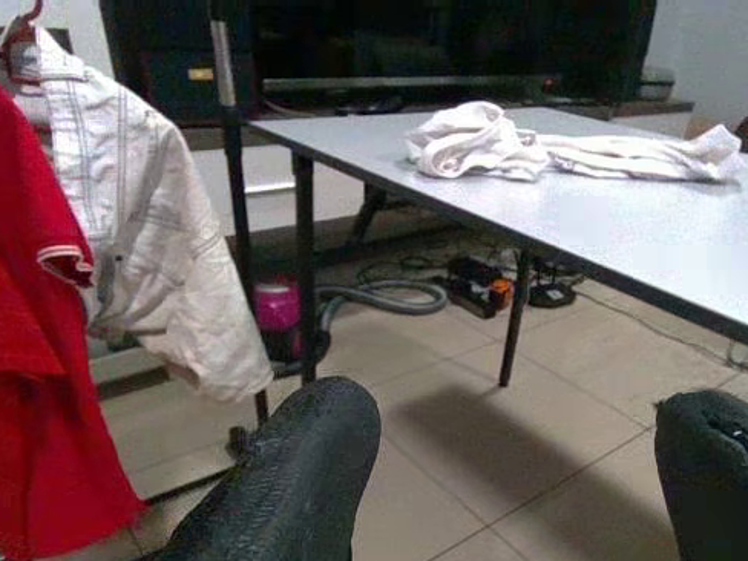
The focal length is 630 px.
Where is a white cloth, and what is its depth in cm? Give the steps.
Pixel: (166, 282)
Edges: (75, 57), (193, 386)
Size in pixels = sqrt((193 - 75)**2 + (386 - 57)**2) = 350 px
Physical size ~ 42.9 cm
Depth = focal length * physical size / size in pixels = 630 * 42.9 / 350 = 77.2 cm
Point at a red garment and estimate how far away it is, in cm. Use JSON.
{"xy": [51, 489], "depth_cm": 85.1}
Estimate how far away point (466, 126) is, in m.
0.772
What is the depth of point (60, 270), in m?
0.683
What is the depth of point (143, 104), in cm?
74.9
